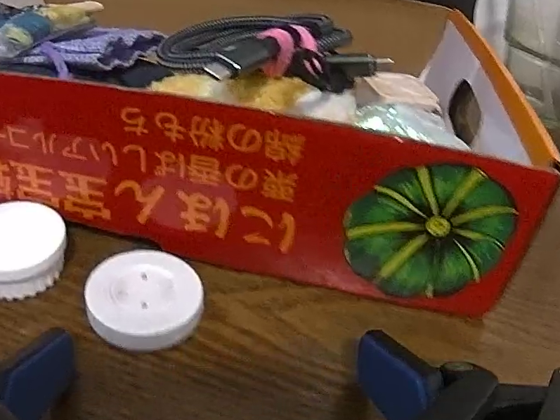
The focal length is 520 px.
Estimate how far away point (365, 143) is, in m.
0.15
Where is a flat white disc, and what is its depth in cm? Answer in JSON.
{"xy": [144, 300], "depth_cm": 17.3}
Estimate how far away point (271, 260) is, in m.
0.19
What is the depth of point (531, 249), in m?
0.23
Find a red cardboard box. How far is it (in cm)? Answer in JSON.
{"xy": [147, 178], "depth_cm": 18.0}
